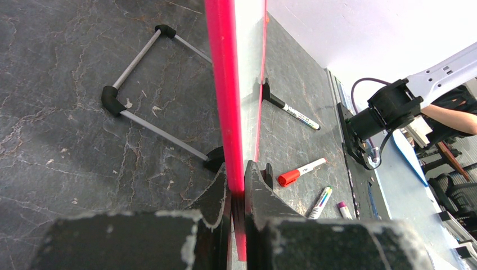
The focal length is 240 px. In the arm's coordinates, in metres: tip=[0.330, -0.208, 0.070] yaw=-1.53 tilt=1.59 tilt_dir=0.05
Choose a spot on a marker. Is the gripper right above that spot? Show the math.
Marker: at (325, 196)
Going straight down, the gripper lands at: (187, 206)
Gap right in the picture ≈ 0.197 m
Gap up in the picture ≈ 0.069 m
Picture right, in the arm's axes = (cos(yaw), sin(yaw)) = (cos(-1.53), sin(-1.53)) = (0.041, -0.999)
Picture up, in the arm's axes = (-sin(yaw), cos(yaw)) = (0.999, 0.041)
Move = gap right · picture right + gap up · picture up = 0.197 · (0.041, -0.999) + 0.069 · (0.999, 0.041) = (0.077, -0.194) m
New position = tip + move = (0.330, -0.208) + (0.077, -0.194) = (0.407, -0.402) m
Distance to move = √(0.077² + (-0.194)²) = 0.209 m
Lined up (within 0.02 m)? 0.209 ≥ 0.02, so no
